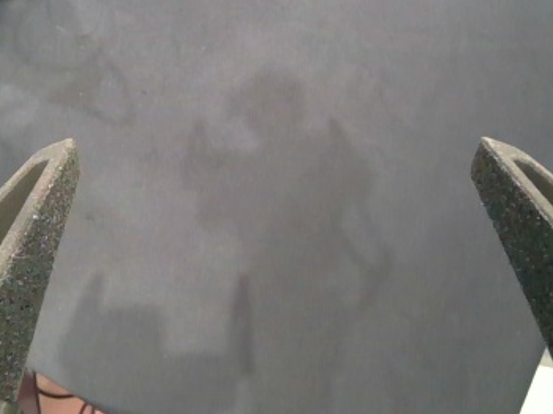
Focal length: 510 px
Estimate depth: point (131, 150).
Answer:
Approx. 37.4 cm.
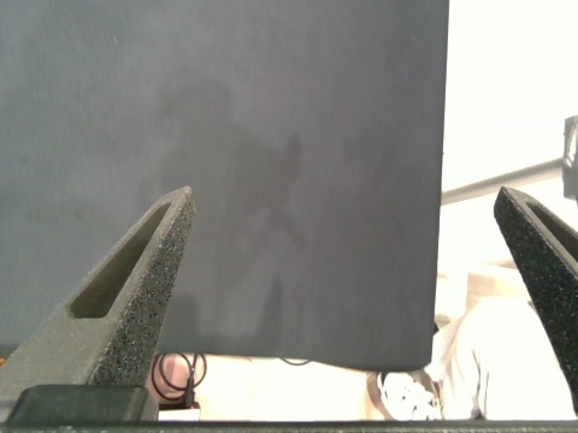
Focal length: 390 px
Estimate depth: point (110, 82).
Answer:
Approx. 35.3 cm.
